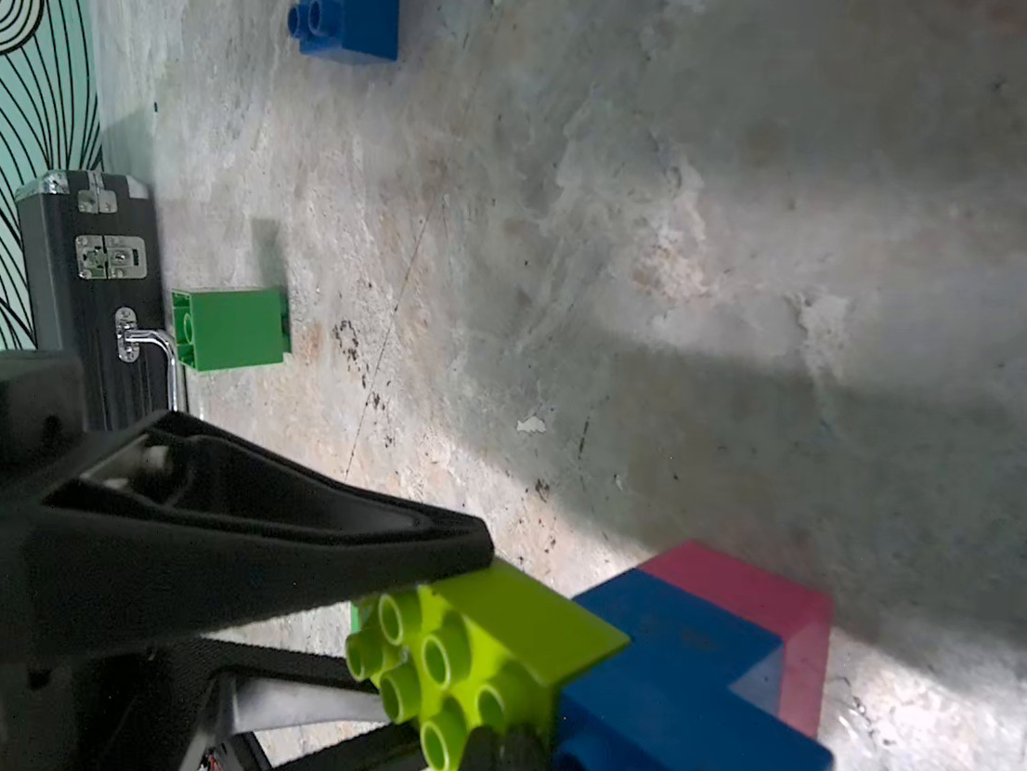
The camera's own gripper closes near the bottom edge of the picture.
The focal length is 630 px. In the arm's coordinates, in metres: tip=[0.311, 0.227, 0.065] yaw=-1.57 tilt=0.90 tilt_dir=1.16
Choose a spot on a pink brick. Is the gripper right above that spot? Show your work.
Pink brick: pixel (797, 615)
Spot straight below the gripper: (717, 624)
Error right in the picture ≈ 0.021 m
Error up in the picture ≈ 0.013 m
Picture right, in the arm's axes = (cos(yaw), sin(yaw)) = (cos(-1.57), sin(-1.57)) = (0.001, -1.000)
Picture up, in the arm's axes = (-sin(yaw), cos(yaw)) = (1.000, 0.001)
Move = error right × picture right + error up × picture up = 0.021 × (0.001, -1.000) + 0.013 × (1.000, 0.001) = (0.013, -0.021) m
Goal = tip + move = (0.311, 0.227) + (0.013, -0.021) = (0.324, 0.206) m
Distance to move = √(0.013² + (-0.021)²) = 0.025 m
Lined up (within 0.02 m)? 0.025 ≥ 0.02, so no
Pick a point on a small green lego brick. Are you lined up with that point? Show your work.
Small green lego brick: pixel (233, 325)
Spot straight below the gripper: (717, 624)
Error right in the picture ≈ -0.226 m
Error up in the picture ≈ 0.055 m
Picture right, in the arm's axes = (cos(yaw), sin(yaw)) = (cos(-1.57), sin(-1.57)) = (0.001, -1.000)
Picture up, in the arm's axes = (-sin(yaw), cos(yaw)) = (1.000, 0.001)
Move = error right × picture right + error up × picture up = -0.226 × (0.001, -1.000) + 0.055 × (1.000, 0.001) = (0.055, 0.226) m
Goal = tip + move = (0.311, 0.227) + (0.055, 0.226) = (0.366, 0.453) m
Distance to move = √(0.055² + 0.226²) = 0.233 m
Lined up (within 0.02 m)? 0.233 ≥ 0.02, so no
